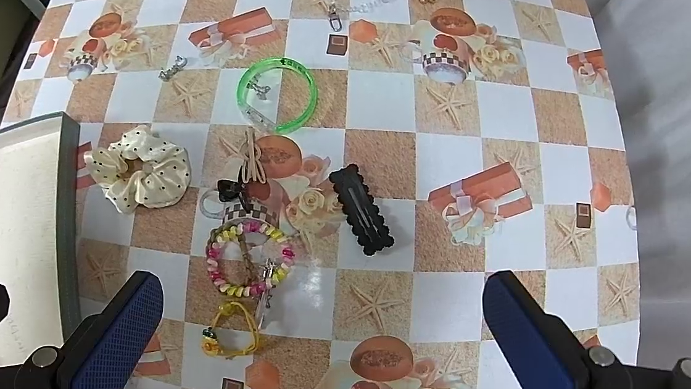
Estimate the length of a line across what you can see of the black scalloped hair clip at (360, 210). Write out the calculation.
True span ~ 7.9 cm
Endpoints: (340, 169), (380, 249)
Span in the image = sqrt((380 - 340)**2 + (249 - 169)**2) = 89 px
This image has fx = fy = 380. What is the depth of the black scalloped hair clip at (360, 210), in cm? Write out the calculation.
Distance = focal length * true span / span in the image = 380 * 7.9 / 89 = 33.7 cm
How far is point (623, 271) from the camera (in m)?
0.29
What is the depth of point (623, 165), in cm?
32.9
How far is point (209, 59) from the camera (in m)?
0.39
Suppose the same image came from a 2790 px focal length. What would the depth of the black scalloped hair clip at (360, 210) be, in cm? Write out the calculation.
Distance = focal length * true span / span in the image = 2790 * 7.9 / 89 = 247.7 cm
